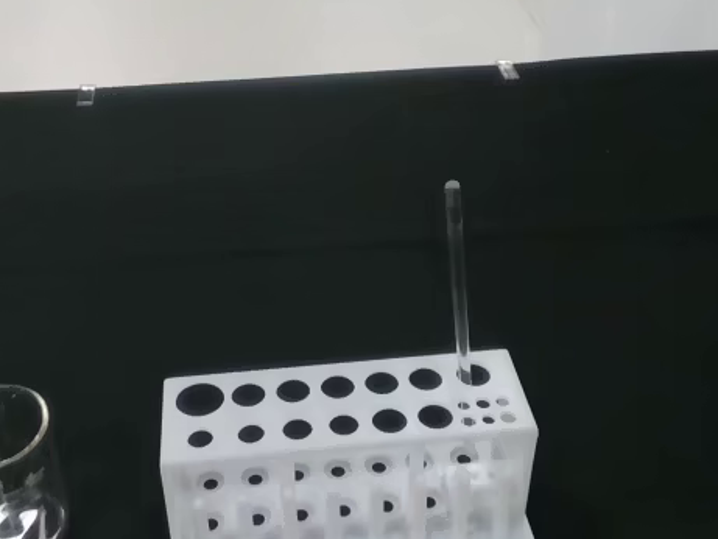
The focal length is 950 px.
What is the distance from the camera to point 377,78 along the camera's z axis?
3.720 ft

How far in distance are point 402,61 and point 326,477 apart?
2.279 m

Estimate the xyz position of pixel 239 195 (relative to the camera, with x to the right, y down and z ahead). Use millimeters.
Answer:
(-119, -73, 934)

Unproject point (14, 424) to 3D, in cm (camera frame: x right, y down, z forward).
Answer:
(-21.8, 9.8, 60.3)

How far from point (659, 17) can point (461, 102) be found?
596mm

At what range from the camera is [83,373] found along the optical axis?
0.737m

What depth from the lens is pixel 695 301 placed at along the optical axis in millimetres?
814

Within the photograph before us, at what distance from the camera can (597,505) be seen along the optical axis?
2.124ft

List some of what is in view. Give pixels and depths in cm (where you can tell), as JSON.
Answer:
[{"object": "white test tube rack", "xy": [349, 475], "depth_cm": 59.7}, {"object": "clear glass rod", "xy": [458, 281]}]

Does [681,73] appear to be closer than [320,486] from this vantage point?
No

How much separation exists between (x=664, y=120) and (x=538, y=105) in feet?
0.445

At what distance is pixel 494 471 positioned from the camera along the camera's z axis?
0.605 metres

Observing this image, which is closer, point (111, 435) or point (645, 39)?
point (111, 435)

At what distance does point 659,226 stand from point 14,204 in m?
0.614

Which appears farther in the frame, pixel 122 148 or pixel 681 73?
pixel 681 73

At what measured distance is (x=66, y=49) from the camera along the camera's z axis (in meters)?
2.815

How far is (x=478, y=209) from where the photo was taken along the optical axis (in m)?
0.919

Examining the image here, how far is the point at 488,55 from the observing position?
9.100ft
